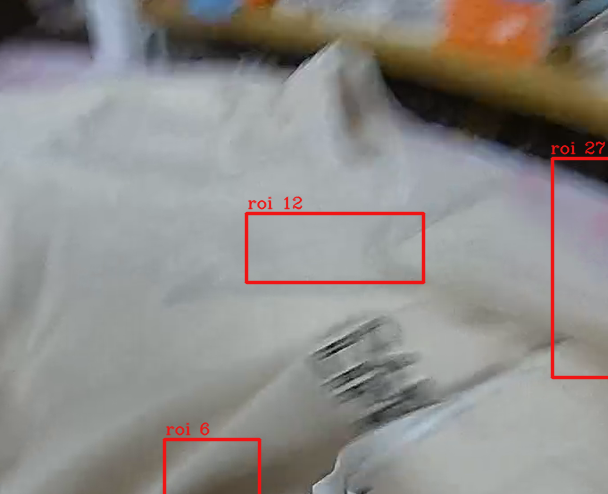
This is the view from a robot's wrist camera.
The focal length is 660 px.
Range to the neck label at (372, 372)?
23.4 cm
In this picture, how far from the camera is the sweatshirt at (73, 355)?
25.8 cm
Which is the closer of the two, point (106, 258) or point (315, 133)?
point (106, 258)
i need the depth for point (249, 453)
20.9 cm
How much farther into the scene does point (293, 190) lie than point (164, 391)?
9.6 cm
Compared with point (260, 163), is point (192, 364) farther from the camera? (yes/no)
no
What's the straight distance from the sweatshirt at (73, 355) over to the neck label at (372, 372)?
12.1 cm
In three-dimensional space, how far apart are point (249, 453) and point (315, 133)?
21.2 cm
